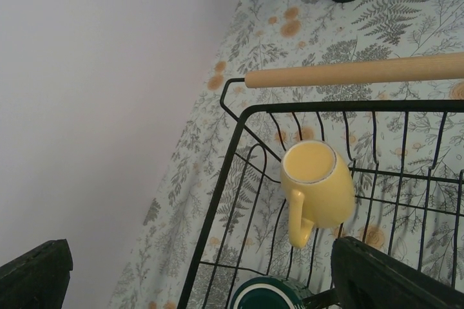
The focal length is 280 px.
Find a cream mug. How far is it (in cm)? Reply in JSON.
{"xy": [314, 173], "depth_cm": 28.6}
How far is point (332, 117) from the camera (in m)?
0.434
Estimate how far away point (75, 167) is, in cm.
44.4
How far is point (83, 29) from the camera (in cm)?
41.1
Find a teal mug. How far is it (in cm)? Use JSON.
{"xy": [269, 292], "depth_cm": 28.9}
